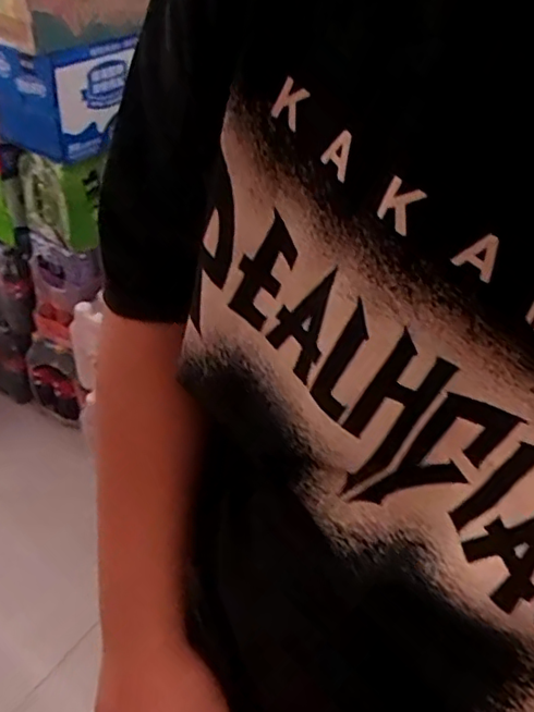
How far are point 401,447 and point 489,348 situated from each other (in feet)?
0.184

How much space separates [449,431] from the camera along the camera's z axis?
0.253 meters

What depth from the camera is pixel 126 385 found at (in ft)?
1.259

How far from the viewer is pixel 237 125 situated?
0.828 feet

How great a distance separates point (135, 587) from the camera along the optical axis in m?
0.382

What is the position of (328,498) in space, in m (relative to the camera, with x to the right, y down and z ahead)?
(0.027, 0.063, 0.291)

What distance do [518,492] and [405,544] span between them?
0.187 feet

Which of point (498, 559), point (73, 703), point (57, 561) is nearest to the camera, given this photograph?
point (498, 559)

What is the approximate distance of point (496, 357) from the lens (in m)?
0.232

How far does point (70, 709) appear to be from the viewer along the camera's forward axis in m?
1.187

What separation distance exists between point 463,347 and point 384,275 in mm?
40

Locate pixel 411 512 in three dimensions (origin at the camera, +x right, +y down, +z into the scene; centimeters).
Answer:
(5.9, 6.4, 27.0)

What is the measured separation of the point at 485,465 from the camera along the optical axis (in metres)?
0.241

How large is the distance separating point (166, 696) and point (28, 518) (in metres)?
1.582

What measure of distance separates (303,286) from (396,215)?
0.056 m

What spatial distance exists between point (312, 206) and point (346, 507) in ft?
0.435

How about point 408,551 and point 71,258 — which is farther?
point 71,258

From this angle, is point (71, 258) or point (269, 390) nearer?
point (269, 390)

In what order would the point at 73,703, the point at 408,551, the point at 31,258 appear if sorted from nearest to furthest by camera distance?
1. the point at 408,551
2. the point at 73,703
3. the point at 31,258

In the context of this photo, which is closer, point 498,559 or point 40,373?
point 498,559

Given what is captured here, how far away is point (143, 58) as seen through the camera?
0.326 meters

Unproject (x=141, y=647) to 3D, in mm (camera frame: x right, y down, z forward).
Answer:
(-72, 166, 376)

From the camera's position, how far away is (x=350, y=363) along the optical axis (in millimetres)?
250
